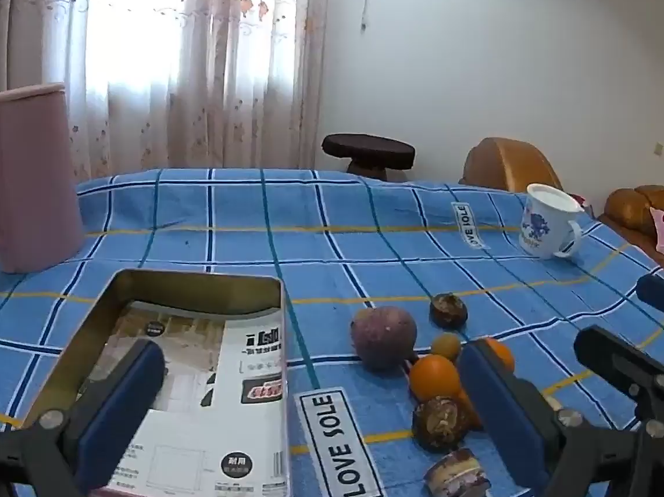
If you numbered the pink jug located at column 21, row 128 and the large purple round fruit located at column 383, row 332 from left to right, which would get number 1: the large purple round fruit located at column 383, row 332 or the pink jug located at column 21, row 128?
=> the pink jug
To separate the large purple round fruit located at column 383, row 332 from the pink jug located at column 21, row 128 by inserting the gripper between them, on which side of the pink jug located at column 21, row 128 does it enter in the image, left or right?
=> right
